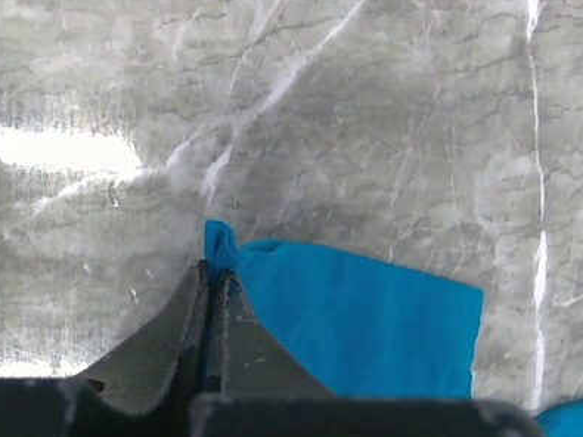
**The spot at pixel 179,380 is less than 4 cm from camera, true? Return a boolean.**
false

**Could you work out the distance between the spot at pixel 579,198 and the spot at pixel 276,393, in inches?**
9.8 in

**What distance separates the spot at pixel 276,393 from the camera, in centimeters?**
3.3 cm

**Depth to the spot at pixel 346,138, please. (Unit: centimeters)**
22.8 cm

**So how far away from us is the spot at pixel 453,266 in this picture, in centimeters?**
24.4 cm

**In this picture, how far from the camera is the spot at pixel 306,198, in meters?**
0.227 m

